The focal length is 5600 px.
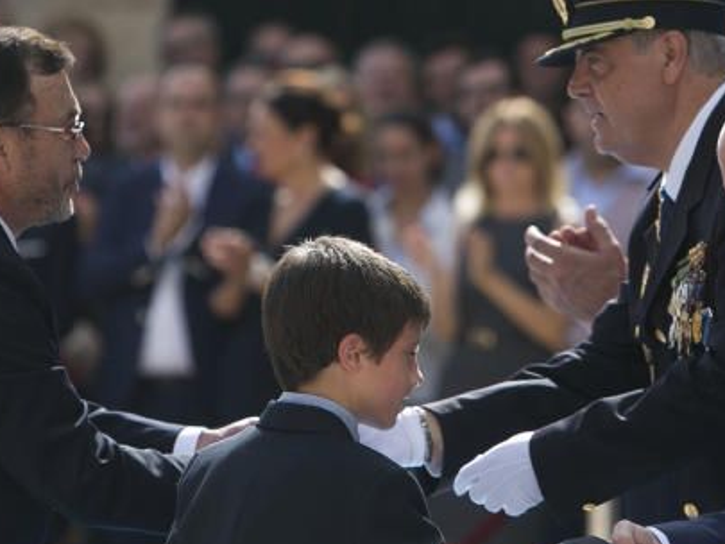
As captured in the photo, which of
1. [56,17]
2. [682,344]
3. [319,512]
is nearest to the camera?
[319,512]

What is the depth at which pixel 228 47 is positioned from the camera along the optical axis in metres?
25.1

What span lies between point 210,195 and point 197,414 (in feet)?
2.41

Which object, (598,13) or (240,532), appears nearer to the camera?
(240,532)

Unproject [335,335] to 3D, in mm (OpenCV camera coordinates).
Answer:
(-39, 91, 8050)

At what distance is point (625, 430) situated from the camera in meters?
9.58

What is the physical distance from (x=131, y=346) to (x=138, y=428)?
8487 mm

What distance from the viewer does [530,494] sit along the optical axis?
970 centimetres

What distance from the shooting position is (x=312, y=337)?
26.4 feet

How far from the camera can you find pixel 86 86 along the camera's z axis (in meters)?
21.3

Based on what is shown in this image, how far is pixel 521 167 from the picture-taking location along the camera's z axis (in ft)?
61.7

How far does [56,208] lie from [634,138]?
4.50ft

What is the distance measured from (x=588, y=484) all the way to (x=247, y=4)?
15570 mm

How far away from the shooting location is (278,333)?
8.14 m

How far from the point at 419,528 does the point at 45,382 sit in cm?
101

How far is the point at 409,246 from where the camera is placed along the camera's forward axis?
63.9 feet

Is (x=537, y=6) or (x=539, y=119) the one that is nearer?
(x=539, y=119)

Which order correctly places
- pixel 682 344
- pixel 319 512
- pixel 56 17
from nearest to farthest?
pixel 319 512 < pixel 682 344 < pixel 56 17

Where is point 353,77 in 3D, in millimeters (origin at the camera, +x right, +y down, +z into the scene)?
(-40, -865, 24936)

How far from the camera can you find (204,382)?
1828cm

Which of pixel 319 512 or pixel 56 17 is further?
pixel 56 17

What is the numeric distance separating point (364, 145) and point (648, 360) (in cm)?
1031

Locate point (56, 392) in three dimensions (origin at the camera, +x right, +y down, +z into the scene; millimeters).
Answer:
(-472, 186, 8643)
